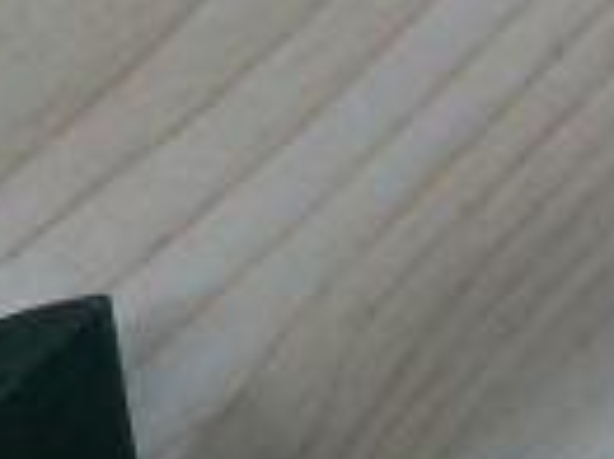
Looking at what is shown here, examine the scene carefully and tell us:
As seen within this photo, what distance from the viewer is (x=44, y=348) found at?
0.081 meters

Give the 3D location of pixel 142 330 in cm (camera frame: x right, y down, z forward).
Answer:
(-1.7, 1.1, 11.7)

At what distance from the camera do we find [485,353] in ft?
0.350

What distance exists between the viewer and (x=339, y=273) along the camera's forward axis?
11.5 cm

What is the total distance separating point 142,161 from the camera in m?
0.129

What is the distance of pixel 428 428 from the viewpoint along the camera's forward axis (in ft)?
0.341

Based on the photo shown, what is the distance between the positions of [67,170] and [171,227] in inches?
0.61

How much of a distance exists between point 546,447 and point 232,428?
0.033 meters

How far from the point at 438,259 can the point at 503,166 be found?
14mm

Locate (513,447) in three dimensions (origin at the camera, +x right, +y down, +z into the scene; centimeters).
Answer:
(2.1, 2.2, 10.1)

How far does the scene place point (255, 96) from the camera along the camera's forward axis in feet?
0.428

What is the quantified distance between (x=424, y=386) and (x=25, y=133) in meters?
0.059

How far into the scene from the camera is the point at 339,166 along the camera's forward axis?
123mm

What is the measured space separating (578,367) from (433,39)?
0.048m

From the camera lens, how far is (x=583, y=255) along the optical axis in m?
0.110

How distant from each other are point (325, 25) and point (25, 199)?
41 millimetres

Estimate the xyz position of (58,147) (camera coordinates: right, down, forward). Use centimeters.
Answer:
(-2.8, -0.9, 13.2)

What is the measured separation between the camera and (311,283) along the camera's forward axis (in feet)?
0.379
